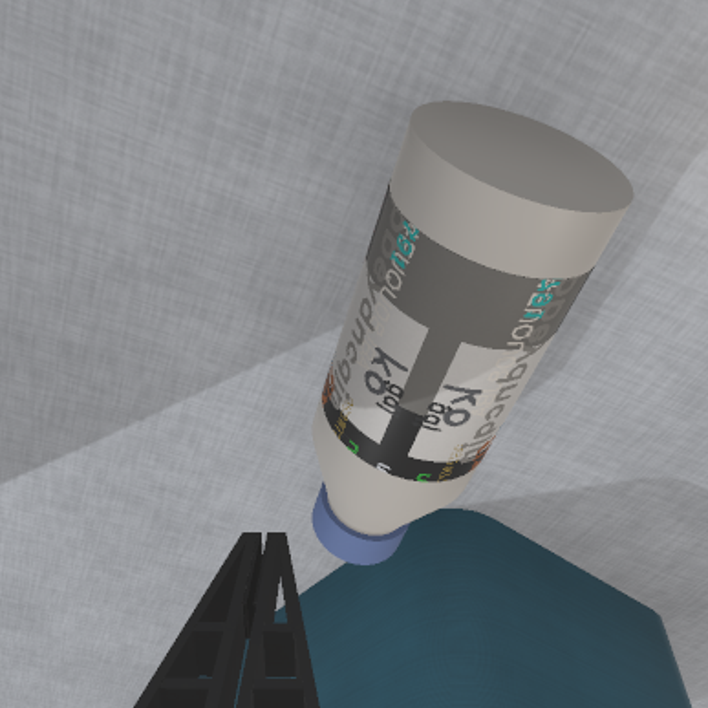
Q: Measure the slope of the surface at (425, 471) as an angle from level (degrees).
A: 7°.
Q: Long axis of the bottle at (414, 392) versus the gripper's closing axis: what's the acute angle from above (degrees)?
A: 75°.
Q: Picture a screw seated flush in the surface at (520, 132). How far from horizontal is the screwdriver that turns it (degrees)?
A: 0°.
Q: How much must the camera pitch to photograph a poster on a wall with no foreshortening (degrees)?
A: 50°.
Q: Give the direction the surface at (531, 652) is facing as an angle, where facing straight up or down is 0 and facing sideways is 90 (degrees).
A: 90°.
